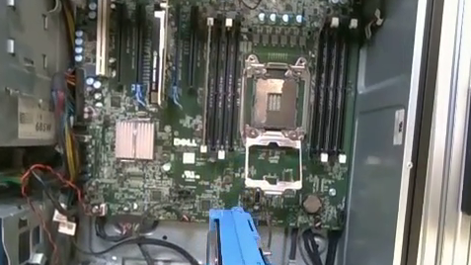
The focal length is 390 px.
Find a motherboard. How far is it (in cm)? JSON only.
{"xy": [216, 71], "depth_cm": 43.8}
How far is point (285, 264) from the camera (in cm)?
47.8
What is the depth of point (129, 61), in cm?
44.1
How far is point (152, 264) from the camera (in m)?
0.473
